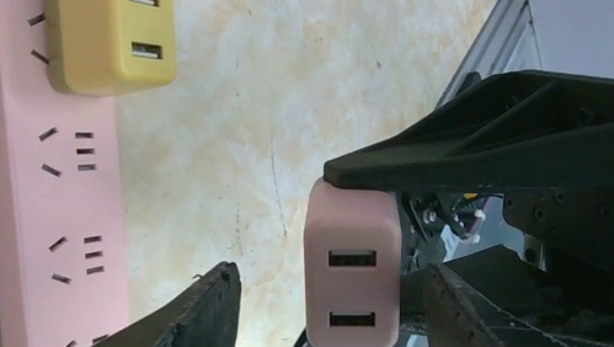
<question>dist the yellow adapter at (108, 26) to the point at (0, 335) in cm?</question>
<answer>13.4 cm</answer>
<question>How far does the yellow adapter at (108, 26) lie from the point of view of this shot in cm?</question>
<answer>18.0 cm</answer>
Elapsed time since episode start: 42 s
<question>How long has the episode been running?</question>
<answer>42 s</answer>
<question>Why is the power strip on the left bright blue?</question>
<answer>It isn't blue, the power strip is pink.</answer>
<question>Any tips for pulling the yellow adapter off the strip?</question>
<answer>Grip it firmly by its sides and pull straight away from the strip without twisting, while holding the strip steady.</answer>
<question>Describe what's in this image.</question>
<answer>A black gripper is at a boxy pink adapter with two slots, above a pale mottled surface, with a pink power strip and a yellow adapter on the left.</answer>
